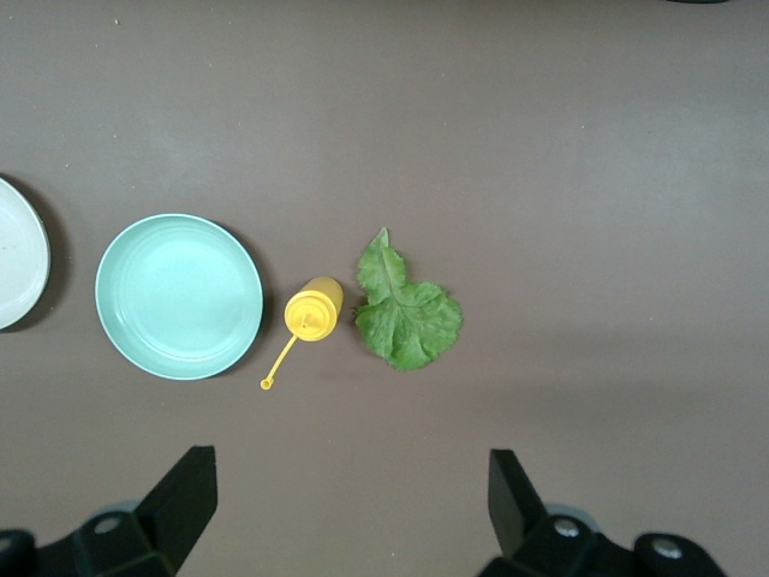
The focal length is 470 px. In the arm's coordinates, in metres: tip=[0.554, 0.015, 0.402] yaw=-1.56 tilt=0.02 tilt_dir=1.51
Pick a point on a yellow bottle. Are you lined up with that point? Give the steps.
Yellow bottle: at (310, 315)
Where the gripper would land: (382, 303)
Error right in the image ≈ -0.061 m
Error up in the image ≈ 0.010 m (measured parallel to the ground, though from here the point appears below the landing spot)
Image right, in the arm's axes = (cos(yaw), sin(yaw)) = (cos(-1.56), sin(-1.56)) = (0.011, -1.000)
Image up, in the arm's axes = (-sin(yaw), cos(yaw)) = (1.000, 0.011)
Move = error right × image right + error up × image up = -0.061 × (0.011, -1.000) + 0.010 × (1.000, 0.011) = (0.009, 0.061) m
New position = tip + move = (0.554, 0.015) + (0.009, 0.061) = (0.563, 0.076) m
Length of the move = √(0.009² + 0.061²) = 0.062 m
Lined up (within 0.02 m)? 0.062 ≥ 0.02, so no
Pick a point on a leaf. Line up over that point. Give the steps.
Leaf: at (410, 321)
Where the gripper would land: (382, 303)
Error right in the image ≈ 0.032 m
Error up in the image ≈ -0.023 m
Image right, in the arm's axes = (cos(yaw), sin(yaw)) = (cos(-1.56), sin(-1.56)) = (0.011, -1.000)
Image up, in the arm's axes = (-sin(yaw), cos(yaw)) = (1.000, 0.011)
Move = error right × image right + error up × image up = 0.032 × (0.011, -1.000) + (-0.023) × (1.000, 0.011) = (-0.023, -0.032) m
New position = tip + move = (0.554, 0.015) + (-0.023, -0.032) = (0.531, -0.017) m
Length of the move = √((-0.023)² + (-0.032)²) = 0.039 m
Lined up before moving (within 0.02 m)? 0.039 ≥ 0.02, so no
